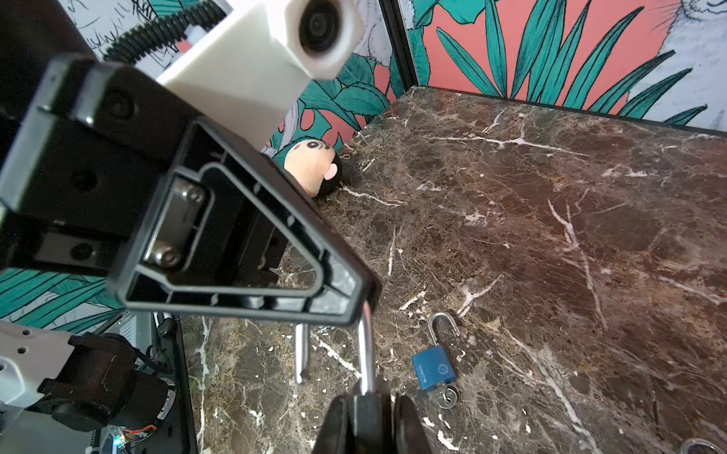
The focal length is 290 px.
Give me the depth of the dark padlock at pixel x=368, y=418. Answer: 7.3 cm.
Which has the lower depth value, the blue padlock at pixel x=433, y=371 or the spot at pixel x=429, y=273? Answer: The blue padlock at pixel x=433, y=371.
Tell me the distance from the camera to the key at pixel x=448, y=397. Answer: 27.5 cm.
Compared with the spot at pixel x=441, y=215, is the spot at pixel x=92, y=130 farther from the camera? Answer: No.
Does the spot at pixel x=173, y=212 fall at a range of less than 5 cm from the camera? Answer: No.
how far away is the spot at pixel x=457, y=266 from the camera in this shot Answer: 37.2 cm.
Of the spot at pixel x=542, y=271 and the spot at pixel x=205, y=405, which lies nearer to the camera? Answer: The spot at pixel x=542, y=271.
